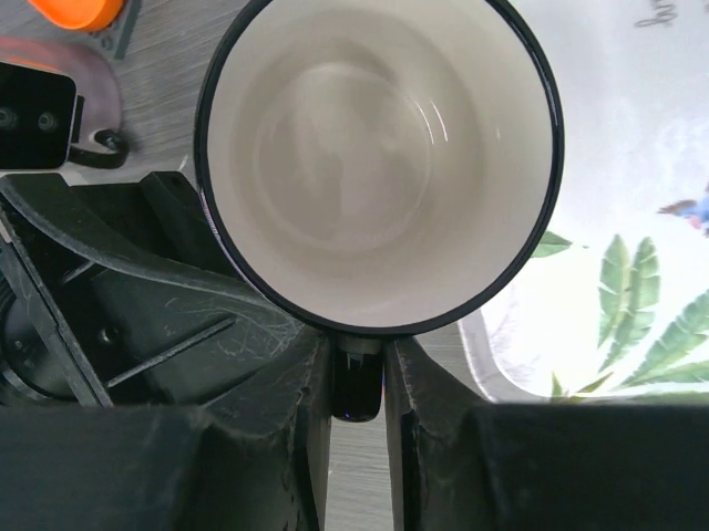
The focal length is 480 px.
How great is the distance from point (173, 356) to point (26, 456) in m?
0.14

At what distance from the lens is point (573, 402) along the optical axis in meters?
0.28

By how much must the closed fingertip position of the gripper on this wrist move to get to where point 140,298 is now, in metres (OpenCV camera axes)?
(-0.075, -0.009, 0.017)

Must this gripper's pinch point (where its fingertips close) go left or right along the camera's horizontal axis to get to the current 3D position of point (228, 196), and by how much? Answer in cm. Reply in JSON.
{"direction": "left", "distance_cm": 3.3}

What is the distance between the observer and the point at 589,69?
0.761 feet

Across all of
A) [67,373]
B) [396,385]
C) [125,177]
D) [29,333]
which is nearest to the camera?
[396,385]

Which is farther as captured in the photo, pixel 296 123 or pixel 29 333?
pixel 29 333

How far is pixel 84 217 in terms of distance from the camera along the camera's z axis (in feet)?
0.55

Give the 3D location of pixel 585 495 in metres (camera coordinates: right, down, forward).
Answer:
(0.015, 0.015, 0.030)

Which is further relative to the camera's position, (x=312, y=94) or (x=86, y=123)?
(x=86, y=123)

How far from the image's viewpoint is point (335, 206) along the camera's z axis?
140mm

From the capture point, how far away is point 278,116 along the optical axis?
0.13 m

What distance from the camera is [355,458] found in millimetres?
368

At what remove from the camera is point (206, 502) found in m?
0.04

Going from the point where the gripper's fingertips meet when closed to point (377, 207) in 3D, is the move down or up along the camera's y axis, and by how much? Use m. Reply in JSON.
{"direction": "up", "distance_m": 0.037}

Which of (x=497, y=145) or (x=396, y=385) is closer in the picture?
(x=396, y=385)

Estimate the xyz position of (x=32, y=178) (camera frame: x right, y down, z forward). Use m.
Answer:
(-0.109, -0.030, 0.165)

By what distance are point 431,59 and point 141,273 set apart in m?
0.11

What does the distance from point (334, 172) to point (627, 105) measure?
6.82 inches

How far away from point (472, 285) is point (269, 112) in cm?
7.0

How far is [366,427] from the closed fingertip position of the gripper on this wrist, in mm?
231

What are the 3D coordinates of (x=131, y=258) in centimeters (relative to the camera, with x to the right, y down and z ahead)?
(-7.3, -0.2, 15.9)

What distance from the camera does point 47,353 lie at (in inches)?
7.50

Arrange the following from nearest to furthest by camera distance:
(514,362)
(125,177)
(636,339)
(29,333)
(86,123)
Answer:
(29,333), (636,339), (514,362), (86,123), (125,177)

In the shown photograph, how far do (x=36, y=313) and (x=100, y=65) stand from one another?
11.18 inches

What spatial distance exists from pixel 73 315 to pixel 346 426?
0.808 feet

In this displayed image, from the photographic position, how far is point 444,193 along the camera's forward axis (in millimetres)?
137
